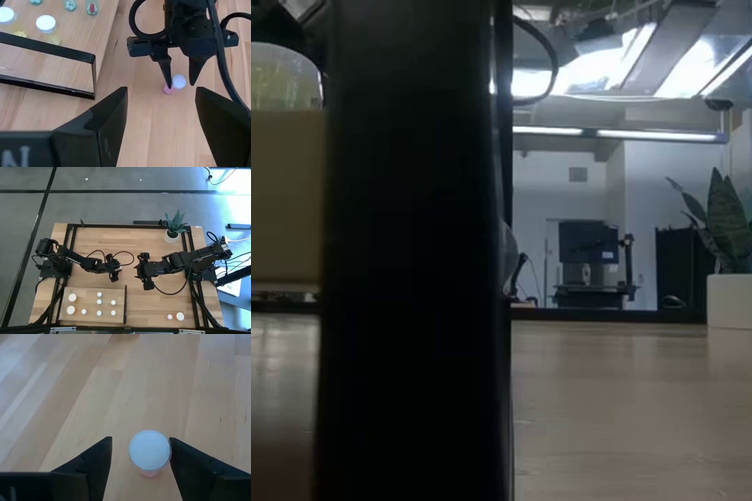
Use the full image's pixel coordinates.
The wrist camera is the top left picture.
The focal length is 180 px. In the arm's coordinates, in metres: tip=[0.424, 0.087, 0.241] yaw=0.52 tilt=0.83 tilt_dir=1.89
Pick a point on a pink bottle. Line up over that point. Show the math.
Pink bottle: at (174, 83)
Going straight down, the gripper lands at: (124, 134)
Error right in the image ≈ 0.081 m
Error up in the image ≈ 0.083 m
Image right, in the arm's axes = (cos(yaw), sin(yaw)) = (cos(0.52), sin(0.52)) = (0.868, 0.497)
Image up, in the arm's axes = (-sin(yaw), cos(yaw)) = (-0.497, 0.868)
Move = error right × image right + error up × image up = 0.081 × (0.868, 0.497) + 0.083 × (-0.497, 0.868) = (0.029, 0.112) m
Goal = tip + move = (0.424, 0.087) + (0.029, 0.112) = (0.453, 0.199) m
Distance to move = √(0.029² + 0.112²) = 0.116 m
Lined up already (within 0.02 m)? 0.116 ≥ 0.02, so no
